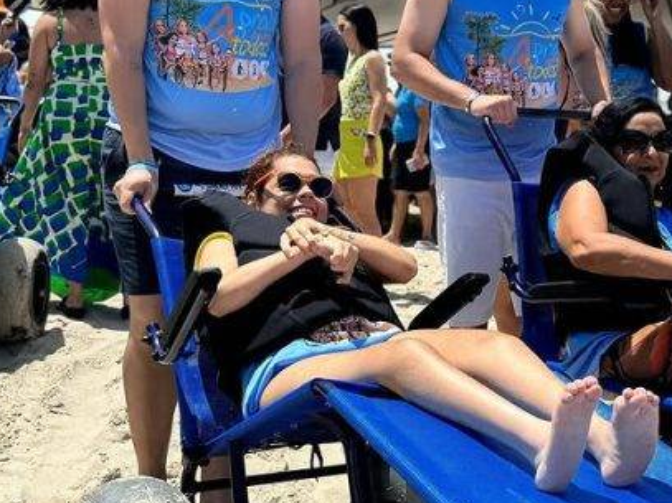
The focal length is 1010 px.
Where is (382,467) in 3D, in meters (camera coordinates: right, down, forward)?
(0.11, 0.49, 2.32)

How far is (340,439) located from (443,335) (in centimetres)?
34

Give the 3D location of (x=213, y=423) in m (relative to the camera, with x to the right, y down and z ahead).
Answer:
(-0.30, 0.43, 2.61)

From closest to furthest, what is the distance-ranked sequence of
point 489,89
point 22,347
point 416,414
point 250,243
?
point 416,414, point 250,243, point 489,89, point 22,347

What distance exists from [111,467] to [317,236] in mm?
1828

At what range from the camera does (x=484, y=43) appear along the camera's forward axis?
3494 millimetres

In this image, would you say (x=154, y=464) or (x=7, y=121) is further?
(x=7, y=121)

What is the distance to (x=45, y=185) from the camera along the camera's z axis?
19.8 ft

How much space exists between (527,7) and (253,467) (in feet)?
6.65

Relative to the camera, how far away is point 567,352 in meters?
3.12

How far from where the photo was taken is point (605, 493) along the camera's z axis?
6.44 ft

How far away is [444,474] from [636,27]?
10.6 ft

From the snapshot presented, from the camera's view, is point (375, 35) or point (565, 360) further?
point (375, 35)

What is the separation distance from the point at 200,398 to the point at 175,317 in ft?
0.89

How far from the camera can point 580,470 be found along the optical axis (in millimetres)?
2056

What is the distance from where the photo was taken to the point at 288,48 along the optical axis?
3.16 meters

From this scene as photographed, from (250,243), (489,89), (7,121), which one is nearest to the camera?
(250,243)

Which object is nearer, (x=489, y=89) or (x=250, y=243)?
(x=250, y=243)

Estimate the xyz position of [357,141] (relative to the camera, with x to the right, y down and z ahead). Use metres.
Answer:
(0.17, -0.82, 7.47)

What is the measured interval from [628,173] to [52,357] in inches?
133

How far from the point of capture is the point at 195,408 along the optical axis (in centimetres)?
260

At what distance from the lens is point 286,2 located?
3.08 m

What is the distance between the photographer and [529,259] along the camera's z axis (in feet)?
10.6
